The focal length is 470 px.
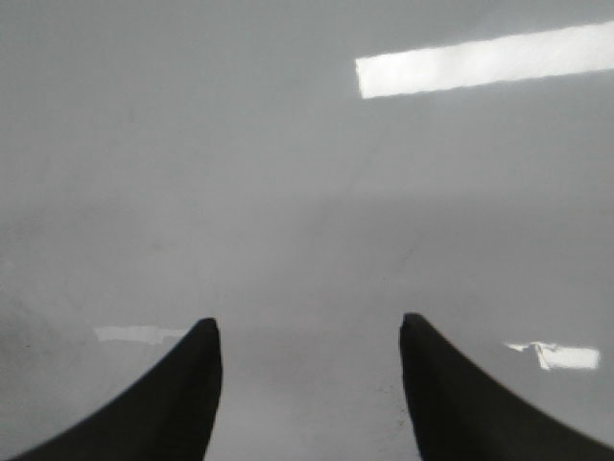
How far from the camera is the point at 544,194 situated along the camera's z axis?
0.21 metres

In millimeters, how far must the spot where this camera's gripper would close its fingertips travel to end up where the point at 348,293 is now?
118

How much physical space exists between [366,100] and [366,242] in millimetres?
72

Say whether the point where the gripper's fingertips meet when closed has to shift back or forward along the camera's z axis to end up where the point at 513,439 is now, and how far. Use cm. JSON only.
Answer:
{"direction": "back", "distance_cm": 5.2}

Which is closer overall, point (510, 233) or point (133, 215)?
point (510, 233)

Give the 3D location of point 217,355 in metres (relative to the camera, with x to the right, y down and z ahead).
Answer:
(-0.022, 0.032, 0.111)

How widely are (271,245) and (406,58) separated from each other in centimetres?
11.7

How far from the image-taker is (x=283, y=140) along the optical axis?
0.826 feet

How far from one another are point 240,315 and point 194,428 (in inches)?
6.22

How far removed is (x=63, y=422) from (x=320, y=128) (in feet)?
0.73

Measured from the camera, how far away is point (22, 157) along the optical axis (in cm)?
30.5

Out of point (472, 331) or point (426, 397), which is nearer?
point (426, 397)

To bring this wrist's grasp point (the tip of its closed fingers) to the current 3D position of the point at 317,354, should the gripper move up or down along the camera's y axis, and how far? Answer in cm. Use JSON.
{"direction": "down", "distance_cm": 3.5}

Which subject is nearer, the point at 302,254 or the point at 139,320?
the point at 302,254

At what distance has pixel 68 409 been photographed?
0.27 m

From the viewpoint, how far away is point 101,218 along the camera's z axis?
28.3 centimetres

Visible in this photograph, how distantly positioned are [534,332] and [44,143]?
300 millimetres

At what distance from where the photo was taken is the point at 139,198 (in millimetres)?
277

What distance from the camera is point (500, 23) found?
0.22m

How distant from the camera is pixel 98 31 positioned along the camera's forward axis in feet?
0.97

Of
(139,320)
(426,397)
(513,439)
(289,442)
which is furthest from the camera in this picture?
(139,320)

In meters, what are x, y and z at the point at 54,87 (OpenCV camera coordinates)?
(-0.164, -0.085, 0.303)

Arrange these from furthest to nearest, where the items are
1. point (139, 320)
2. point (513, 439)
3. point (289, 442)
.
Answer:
point (139, 320), point (289, 442), point (513, 439)

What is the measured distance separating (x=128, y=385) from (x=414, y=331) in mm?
217

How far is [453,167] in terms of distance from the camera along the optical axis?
0.22 meters

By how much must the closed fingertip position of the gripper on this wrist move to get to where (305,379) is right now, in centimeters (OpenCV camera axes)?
(-0.3, 4.8, 11.8)

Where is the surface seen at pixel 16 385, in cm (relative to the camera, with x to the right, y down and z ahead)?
(-17.8, 10.0, 28.6)
